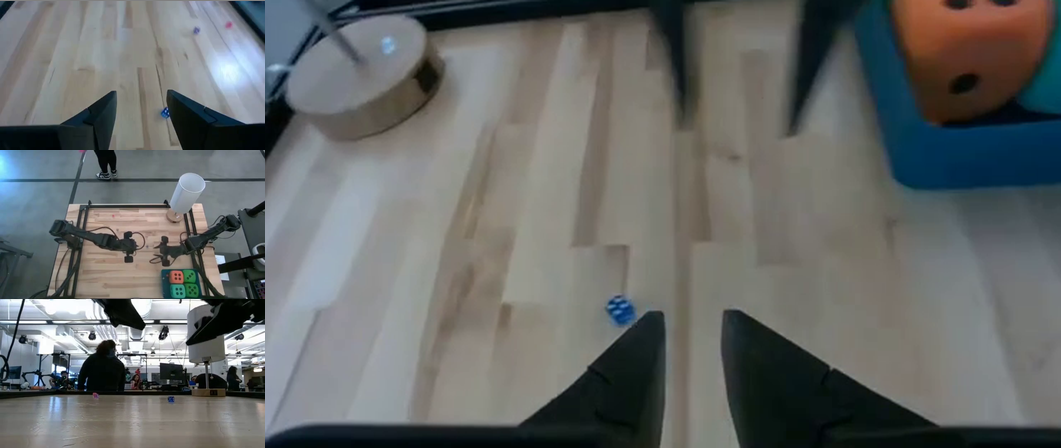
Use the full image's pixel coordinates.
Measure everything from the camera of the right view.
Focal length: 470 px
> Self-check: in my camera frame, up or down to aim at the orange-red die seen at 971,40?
up
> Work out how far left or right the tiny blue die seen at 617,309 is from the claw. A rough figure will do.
left by 3 centimeters
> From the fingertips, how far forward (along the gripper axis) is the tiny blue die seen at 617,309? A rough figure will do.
around 17 centimeters
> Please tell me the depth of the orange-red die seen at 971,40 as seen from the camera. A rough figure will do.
around 28 centimeters
